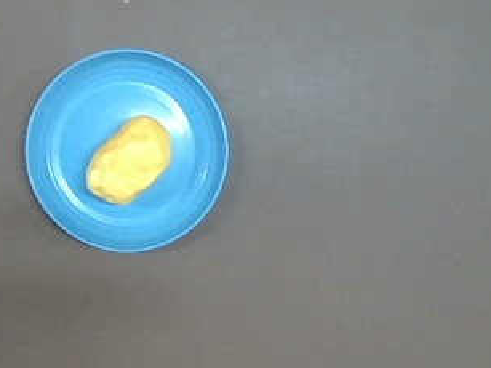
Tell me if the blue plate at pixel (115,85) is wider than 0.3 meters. No.
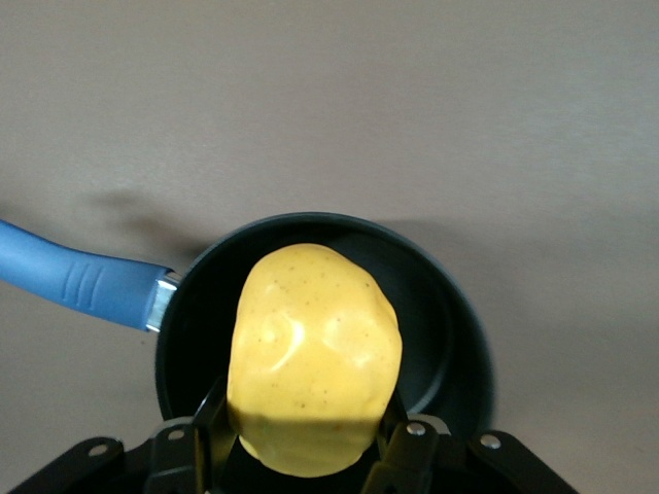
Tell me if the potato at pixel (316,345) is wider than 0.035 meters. Yes.
